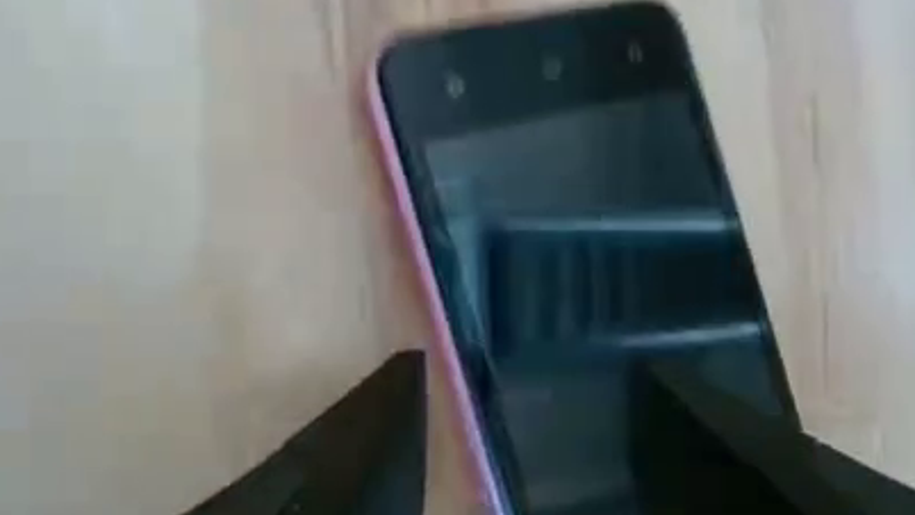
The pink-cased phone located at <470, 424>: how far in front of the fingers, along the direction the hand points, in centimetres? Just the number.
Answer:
2.5
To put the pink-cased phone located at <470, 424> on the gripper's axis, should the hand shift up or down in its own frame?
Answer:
down
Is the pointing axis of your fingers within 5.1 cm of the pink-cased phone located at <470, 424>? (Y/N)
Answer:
Y
